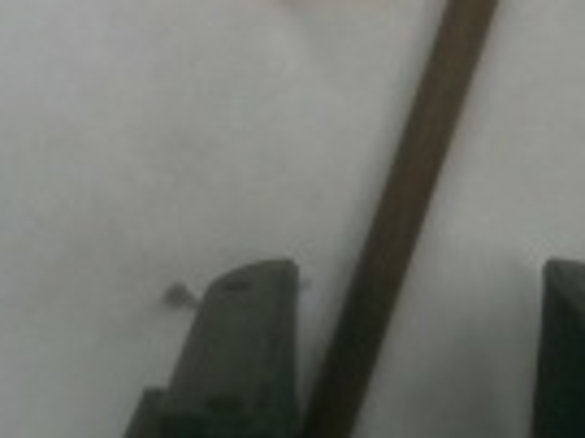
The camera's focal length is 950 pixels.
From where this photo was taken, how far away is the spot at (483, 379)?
4.4 in

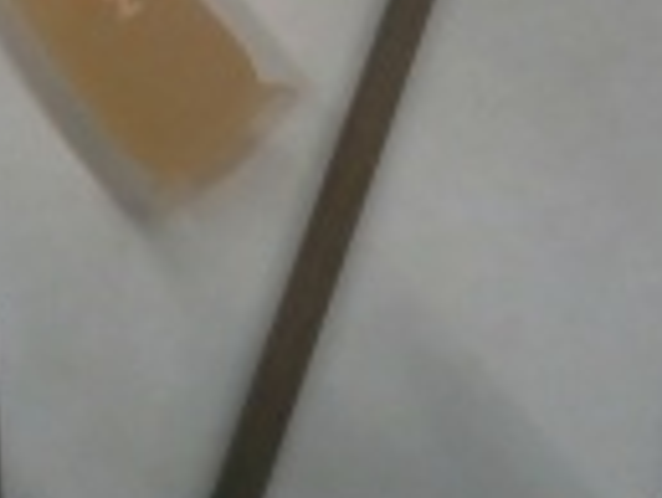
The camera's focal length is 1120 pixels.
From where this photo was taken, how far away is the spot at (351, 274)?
5.4 in

